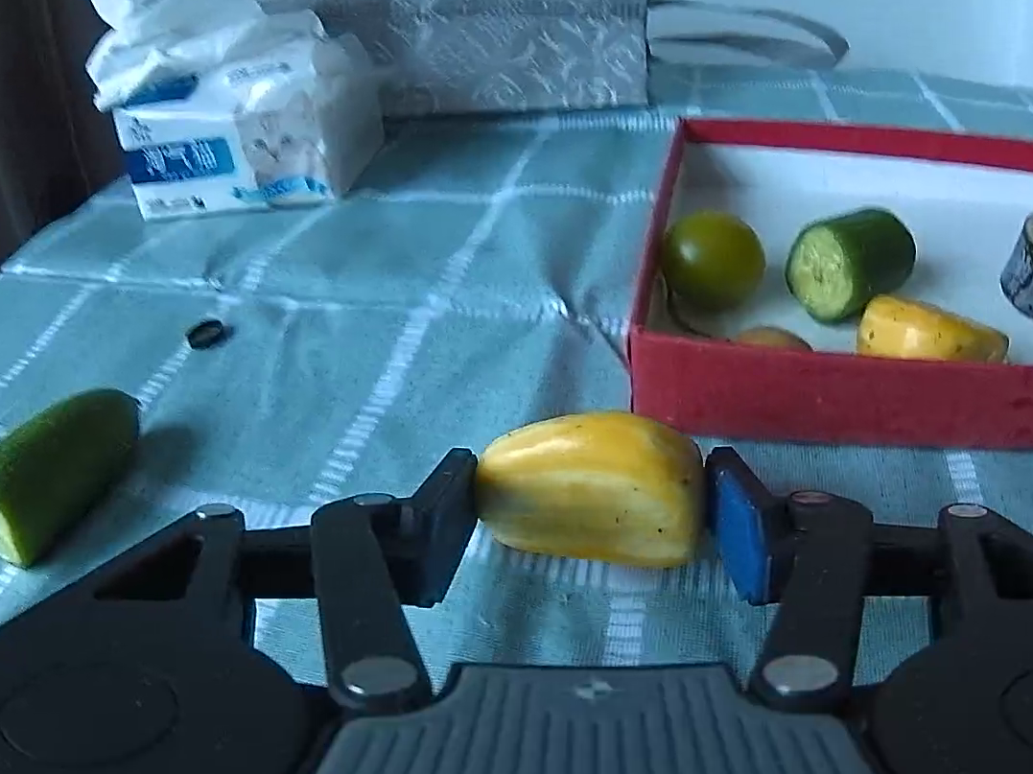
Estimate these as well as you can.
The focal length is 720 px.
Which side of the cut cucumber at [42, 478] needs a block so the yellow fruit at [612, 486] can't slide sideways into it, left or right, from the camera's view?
Right
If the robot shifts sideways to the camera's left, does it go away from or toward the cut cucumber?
Toward
